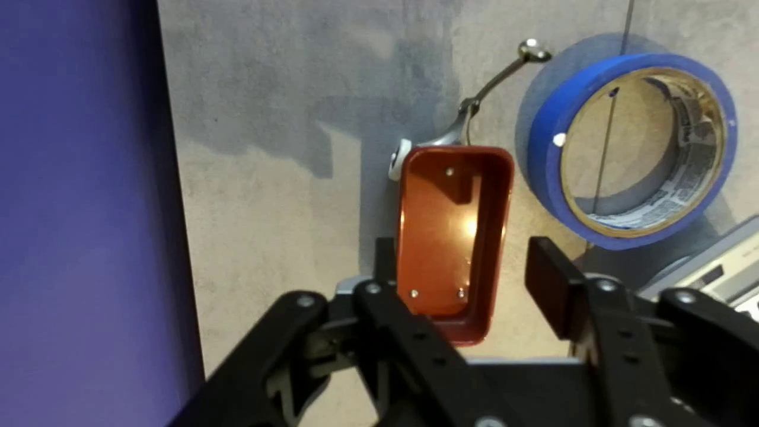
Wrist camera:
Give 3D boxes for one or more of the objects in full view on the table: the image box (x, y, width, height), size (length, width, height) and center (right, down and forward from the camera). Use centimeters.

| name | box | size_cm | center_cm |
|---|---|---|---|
| blue tape roll | [528, 54, 209, 196] | [9.0, 8.5, 2.4] | [11.8, -3.2, 21.9] |

